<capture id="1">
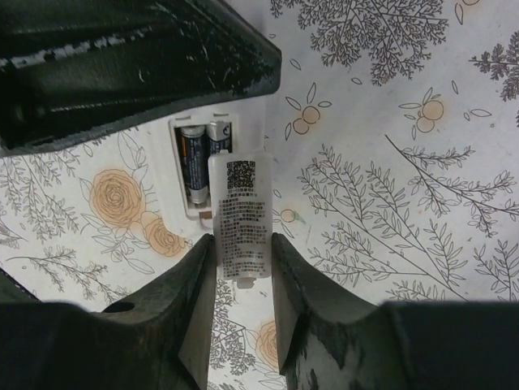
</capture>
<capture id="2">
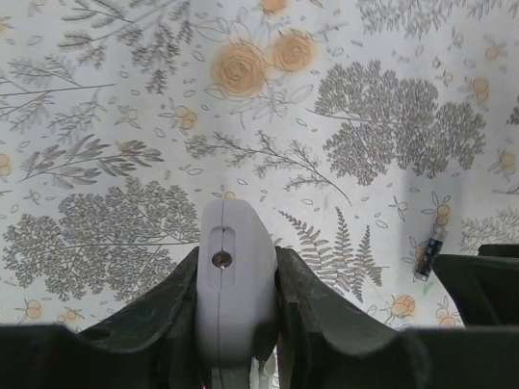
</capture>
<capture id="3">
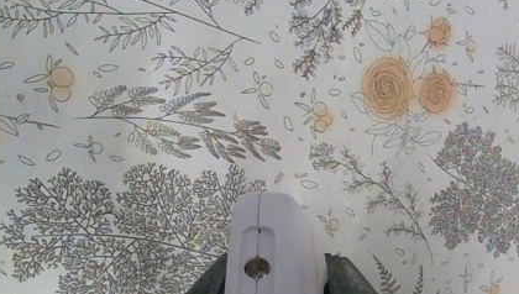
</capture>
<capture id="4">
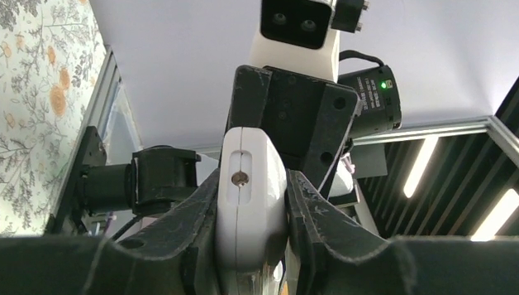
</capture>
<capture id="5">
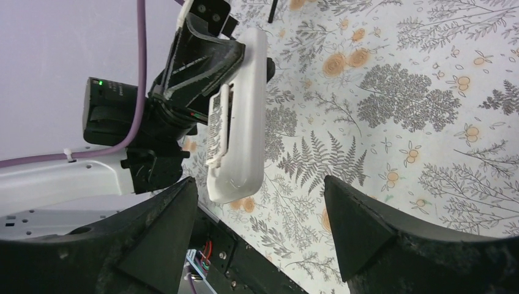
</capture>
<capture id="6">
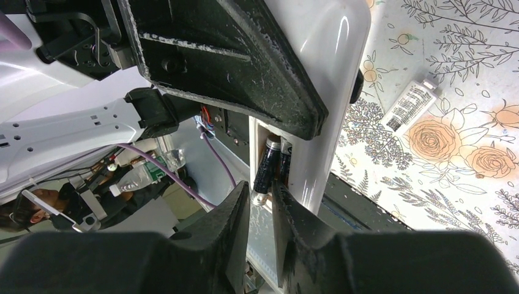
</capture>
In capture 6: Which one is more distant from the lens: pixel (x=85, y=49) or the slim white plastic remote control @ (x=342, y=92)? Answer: The more distant is pixel (x=85, y=49).
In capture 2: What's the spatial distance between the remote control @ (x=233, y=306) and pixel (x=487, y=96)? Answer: Roughly 29.2 cm.
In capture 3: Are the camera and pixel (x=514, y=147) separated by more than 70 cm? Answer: No
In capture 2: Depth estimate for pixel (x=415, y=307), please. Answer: Somewhere near 32.4 cm.
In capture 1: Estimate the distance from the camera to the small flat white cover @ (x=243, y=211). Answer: The camera is 14.1 cm from the small flat white cover @ (x=243, y=211).
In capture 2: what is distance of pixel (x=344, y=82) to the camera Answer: It's 30.7 cm away.
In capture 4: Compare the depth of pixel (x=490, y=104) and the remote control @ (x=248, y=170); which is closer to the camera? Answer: Should be the remote control @ (x=248, y=170).
